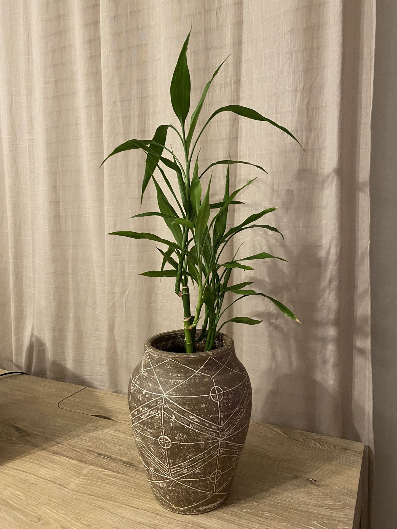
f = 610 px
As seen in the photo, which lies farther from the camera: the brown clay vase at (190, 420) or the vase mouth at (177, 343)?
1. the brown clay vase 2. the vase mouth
2
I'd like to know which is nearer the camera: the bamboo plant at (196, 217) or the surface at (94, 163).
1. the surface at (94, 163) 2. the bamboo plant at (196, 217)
2
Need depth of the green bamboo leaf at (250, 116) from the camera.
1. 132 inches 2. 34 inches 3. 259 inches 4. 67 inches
2
